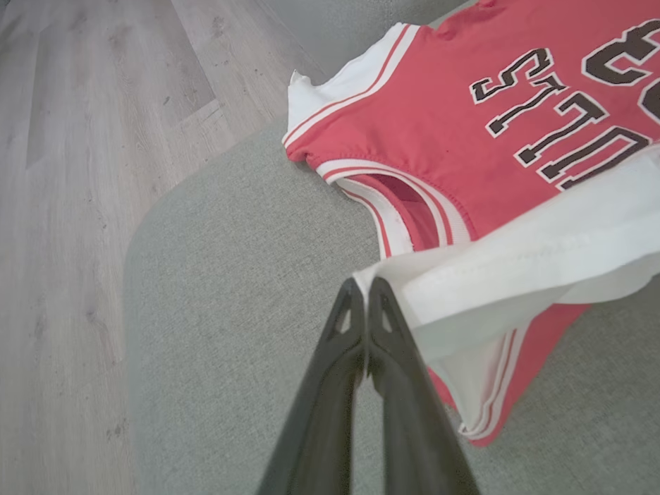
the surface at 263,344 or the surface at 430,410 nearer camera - the surface at 430,410
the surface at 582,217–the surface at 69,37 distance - 2283 millimetres
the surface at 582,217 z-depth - 106 millimetres
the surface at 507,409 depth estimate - 155 millimetres
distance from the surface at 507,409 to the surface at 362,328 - 122 millimetres
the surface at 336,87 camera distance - 323 millimetres
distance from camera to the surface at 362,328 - 82 millimetres
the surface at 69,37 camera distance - 1705 millimetres
